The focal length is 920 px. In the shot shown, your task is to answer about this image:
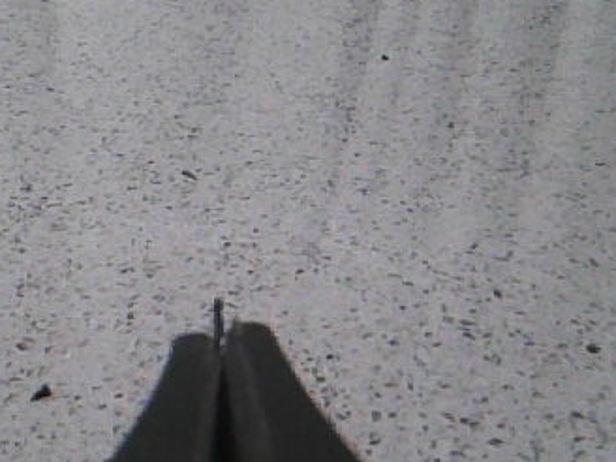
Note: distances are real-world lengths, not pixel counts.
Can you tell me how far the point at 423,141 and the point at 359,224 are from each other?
0.057 m

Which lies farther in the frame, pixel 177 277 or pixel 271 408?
pixel 177 277

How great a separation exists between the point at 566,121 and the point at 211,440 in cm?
27.5

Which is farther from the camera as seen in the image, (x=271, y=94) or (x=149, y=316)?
(x=271, y=94)

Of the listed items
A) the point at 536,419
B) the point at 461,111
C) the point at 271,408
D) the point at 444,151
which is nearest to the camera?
the point at 271,408

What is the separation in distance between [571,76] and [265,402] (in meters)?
0.306

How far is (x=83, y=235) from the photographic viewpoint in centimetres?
25.8

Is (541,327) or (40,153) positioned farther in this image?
(40,153)

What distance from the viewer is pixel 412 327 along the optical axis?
0.779ft

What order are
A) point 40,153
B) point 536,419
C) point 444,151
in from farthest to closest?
point 444,151
point 40,153
point 536,419

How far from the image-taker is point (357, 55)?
37.5 cm

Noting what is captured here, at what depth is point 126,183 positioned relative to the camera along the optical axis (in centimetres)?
28.2

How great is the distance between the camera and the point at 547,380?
0.226 m

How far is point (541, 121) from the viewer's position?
1.101 ft

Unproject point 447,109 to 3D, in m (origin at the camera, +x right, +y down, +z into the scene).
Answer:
(0.051, -0.044, 0.338)

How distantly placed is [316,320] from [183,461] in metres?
0.153

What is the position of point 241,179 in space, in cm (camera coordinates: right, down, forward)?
(-2.1, -1.6, 28.9)

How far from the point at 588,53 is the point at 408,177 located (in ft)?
0.445

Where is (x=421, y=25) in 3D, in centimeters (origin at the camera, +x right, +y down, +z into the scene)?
(5.0, -9.0, 40.4)

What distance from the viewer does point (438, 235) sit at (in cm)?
27.2

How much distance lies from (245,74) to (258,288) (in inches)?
5.22

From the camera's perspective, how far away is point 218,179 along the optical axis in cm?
28.8

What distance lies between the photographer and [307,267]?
10.01 inches
